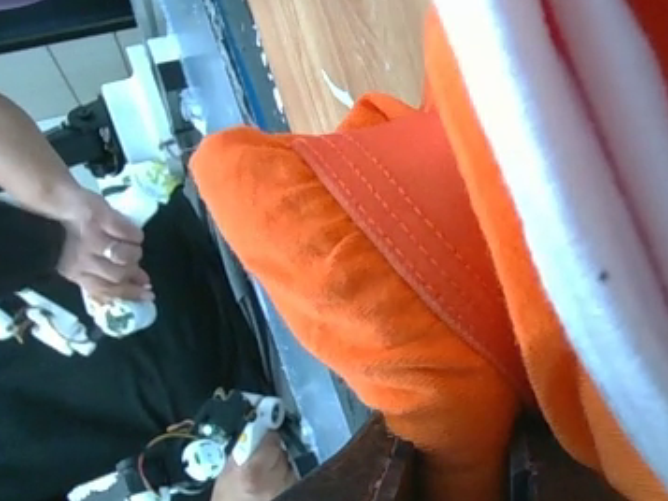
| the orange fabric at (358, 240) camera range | 11.0 centimetres |
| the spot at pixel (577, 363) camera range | 9.1 centimetres |
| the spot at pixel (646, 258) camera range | 6.4 centimetres |
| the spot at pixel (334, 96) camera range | 25.1 centimetres |
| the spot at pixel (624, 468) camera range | 8.4 centimetres |
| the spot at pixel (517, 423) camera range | 10.9 centimetres |
